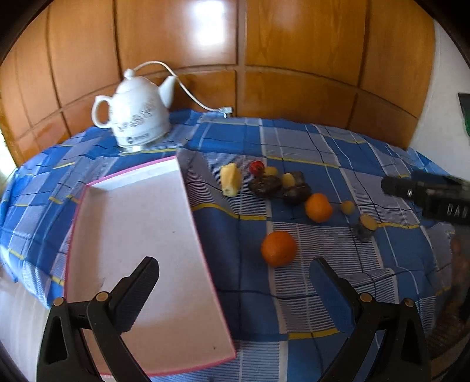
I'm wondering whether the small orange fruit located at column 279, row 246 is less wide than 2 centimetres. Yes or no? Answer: No.
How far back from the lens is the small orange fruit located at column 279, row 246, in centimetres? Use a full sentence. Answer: Measured from the camera, the small orange fruit located at column 279, row 246 is 17.9 centimetres away.
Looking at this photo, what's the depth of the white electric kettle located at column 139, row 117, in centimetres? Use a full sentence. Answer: The white electric kettle located at column 139, row 117 sits 31.8 centimetres from the camera.
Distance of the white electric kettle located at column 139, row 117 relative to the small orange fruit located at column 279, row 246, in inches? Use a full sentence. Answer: Between the small orange fruit located at column 279, row 246 and the white electric kettle located at column 139, row 117, the distance is 14.5 inches.
